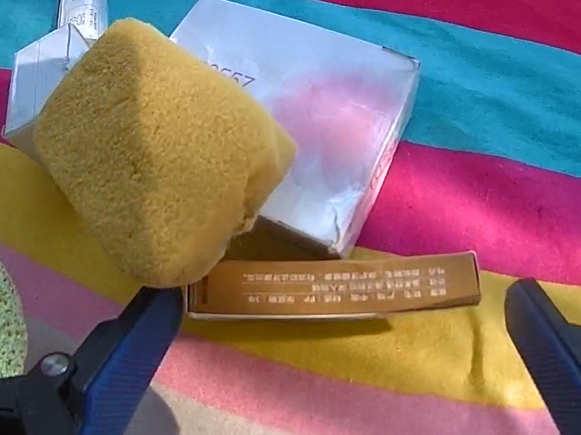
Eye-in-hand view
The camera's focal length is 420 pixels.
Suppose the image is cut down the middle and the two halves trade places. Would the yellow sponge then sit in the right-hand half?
yes
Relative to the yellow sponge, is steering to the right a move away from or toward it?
away from
